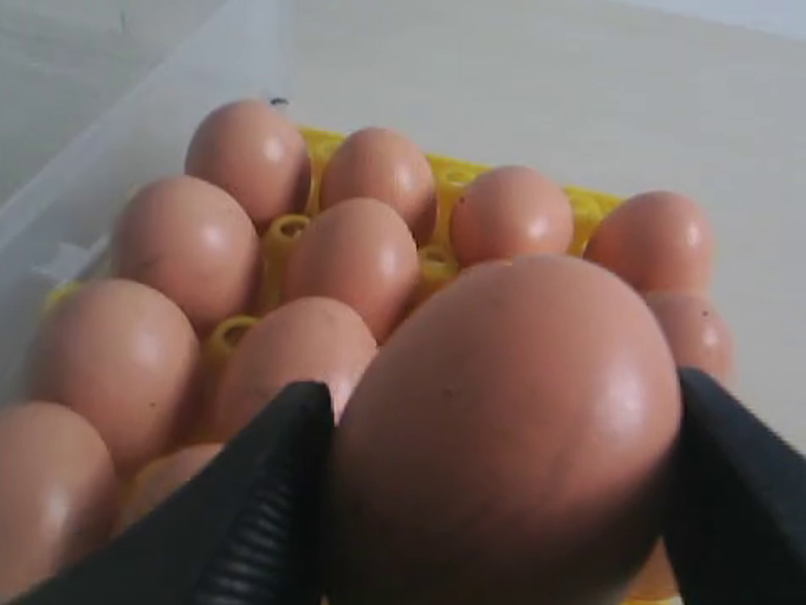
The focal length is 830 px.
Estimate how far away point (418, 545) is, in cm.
8.7
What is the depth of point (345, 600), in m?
0.097
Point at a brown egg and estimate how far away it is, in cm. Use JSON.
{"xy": [502, 447], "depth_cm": 8.6}
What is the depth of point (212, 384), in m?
0.213
